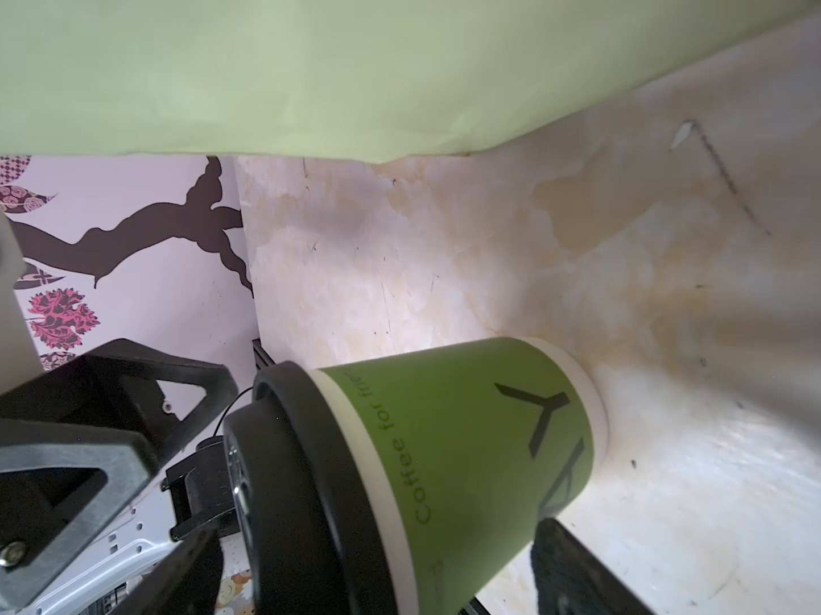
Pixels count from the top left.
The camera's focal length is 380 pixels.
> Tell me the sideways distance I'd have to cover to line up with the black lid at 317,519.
left 11mm
